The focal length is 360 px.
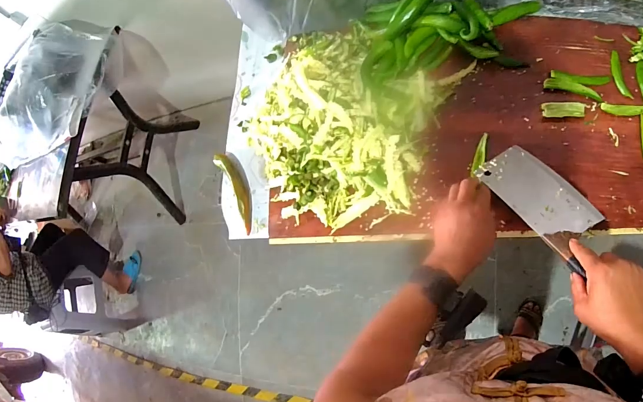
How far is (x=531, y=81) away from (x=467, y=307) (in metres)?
0.37

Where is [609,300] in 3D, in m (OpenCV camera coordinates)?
(0.266, 0.090, 0.250)

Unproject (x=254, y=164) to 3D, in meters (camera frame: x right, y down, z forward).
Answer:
(-0.122, -0.065, 0.641)

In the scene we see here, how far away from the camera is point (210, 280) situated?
4.797ft

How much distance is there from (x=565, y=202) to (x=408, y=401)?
320 millimetres

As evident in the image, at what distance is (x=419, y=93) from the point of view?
524 mm

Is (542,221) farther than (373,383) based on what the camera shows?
Yes

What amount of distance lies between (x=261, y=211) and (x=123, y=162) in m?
0.95

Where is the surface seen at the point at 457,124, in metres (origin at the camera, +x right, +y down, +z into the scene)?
(0.199, -0.119, 0.508)

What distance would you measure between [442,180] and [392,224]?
99mm

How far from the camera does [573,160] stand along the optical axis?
436 millimetres

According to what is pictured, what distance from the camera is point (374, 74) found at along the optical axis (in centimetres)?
55.7

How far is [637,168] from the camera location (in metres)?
0.39

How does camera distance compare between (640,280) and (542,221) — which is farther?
(542,221)

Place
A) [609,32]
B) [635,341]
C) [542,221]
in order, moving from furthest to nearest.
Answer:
[609,32], [542,221], [635,341]

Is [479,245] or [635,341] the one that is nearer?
[635,341]

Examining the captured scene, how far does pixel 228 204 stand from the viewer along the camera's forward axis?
2.155 ft

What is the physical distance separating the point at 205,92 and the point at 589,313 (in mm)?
1608

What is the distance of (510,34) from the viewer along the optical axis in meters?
0.50

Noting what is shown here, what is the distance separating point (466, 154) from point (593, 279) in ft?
0.90

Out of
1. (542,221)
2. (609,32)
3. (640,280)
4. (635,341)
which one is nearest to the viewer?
(635,341)

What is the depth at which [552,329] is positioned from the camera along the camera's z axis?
0.94 metres

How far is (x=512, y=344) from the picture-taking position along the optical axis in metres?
0.34
